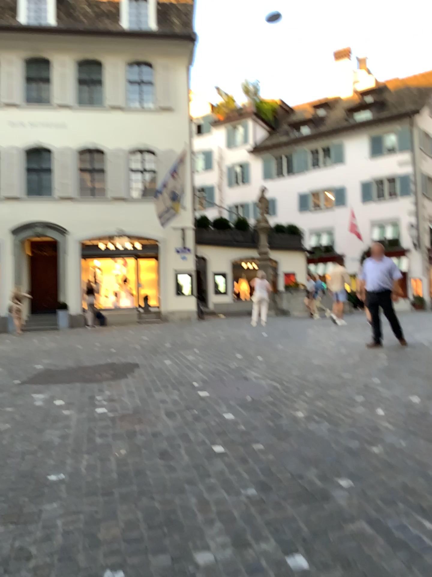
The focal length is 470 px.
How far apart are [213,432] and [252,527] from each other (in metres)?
1.53

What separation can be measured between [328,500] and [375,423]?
1564 millimetres

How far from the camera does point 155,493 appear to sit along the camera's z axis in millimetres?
2938

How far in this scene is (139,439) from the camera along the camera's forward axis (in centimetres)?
393

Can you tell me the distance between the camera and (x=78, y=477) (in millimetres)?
3180

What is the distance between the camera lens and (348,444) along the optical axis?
3.79 meters

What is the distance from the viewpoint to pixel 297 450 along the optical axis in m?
3.66

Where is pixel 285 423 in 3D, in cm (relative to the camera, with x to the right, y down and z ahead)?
(64, 129, 430)

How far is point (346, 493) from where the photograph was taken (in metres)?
2.96

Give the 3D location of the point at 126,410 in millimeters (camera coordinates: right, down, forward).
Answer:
(-899, 1290, 4770)

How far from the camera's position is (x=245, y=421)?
4375mm

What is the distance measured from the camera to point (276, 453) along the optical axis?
11.9 ft

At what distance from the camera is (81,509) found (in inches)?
108

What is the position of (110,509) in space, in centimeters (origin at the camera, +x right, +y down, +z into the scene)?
(-61, 132, 274)
